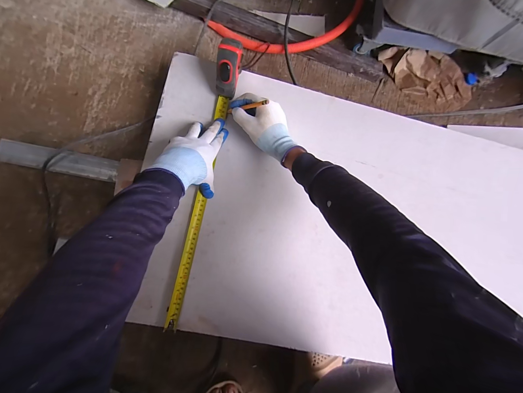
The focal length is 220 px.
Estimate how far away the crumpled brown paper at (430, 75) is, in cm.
60.6
